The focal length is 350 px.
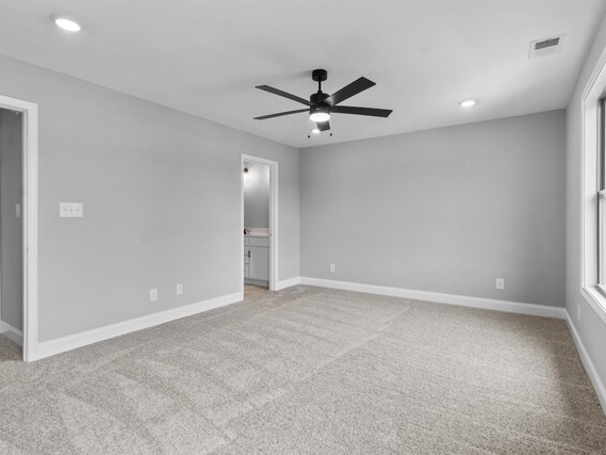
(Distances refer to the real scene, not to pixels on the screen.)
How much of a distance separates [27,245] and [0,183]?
1.25m

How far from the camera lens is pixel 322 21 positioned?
2298 millimetres

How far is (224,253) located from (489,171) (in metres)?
3.62

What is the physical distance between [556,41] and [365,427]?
2.93m

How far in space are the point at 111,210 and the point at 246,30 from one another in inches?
85.1

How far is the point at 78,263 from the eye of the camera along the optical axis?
317cm

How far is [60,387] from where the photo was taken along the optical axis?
94.7 inches

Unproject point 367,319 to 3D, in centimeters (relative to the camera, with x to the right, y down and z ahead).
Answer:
(75, 106, 407)

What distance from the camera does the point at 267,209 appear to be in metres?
6.30

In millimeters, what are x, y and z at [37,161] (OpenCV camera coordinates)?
(-2205, -549, 2897)

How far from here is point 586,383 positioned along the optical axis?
8.14 ft

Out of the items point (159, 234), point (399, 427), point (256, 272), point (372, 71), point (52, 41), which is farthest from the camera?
point (256, 272)

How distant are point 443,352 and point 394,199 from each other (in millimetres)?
2646

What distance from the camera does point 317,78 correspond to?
10.0 ft

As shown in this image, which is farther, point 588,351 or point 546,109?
point 546,109

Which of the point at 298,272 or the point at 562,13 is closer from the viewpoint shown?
the point at 562,13

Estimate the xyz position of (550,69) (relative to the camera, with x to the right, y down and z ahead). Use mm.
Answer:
(2127, -1357, 3034)

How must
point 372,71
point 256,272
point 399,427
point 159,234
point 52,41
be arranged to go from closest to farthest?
point 399,427 < point 52,41 < point 372,71 < point 159,234 < point 256,272

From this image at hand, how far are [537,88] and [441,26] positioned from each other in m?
1.75

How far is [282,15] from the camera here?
223cm

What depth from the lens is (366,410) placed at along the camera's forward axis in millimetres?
2128

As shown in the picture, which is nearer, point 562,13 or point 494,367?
point 562,13

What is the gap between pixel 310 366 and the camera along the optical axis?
2774 millimetres
